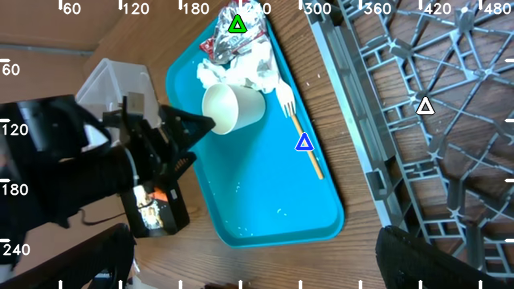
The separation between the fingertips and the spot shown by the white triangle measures 28.9 centimeters.
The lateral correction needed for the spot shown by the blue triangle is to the right.
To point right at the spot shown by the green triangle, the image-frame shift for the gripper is up.
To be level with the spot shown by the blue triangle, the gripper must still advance 29.3 centimeters.
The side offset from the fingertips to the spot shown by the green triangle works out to 3.0 centimeters left.
